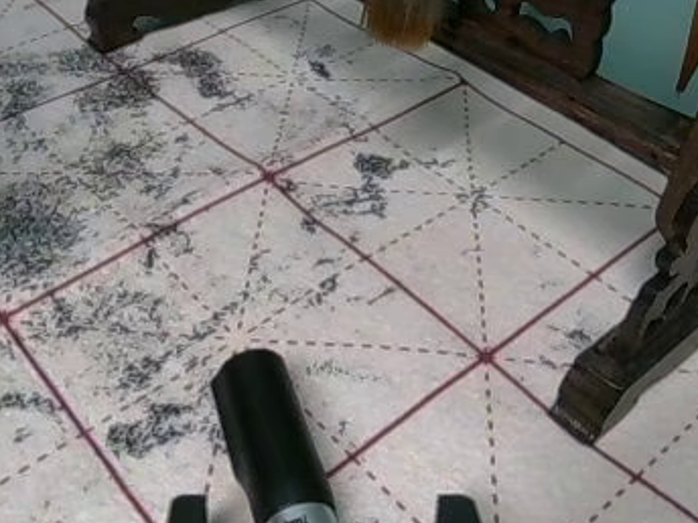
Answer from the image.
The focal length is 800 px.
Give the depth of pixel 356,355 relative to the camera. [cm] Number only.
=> 22.9
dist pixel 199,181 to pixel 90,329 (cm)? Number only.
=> 7.4
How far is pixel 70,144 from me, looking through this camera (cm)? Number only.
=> 29.5
